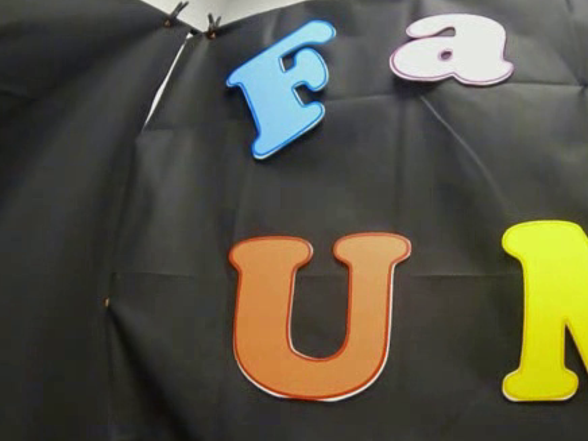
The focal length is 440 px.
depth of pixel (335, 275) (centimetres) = 64.5
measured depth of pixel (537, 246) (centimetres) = 53.2
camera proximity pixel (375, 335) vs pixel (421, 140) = pixel (375, 335)
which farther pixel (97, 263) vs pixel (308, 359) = pixel (97, 263)
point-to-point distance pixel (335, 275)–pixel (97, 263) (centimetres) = 50.6
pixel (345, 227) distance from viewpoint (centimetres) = 67.5
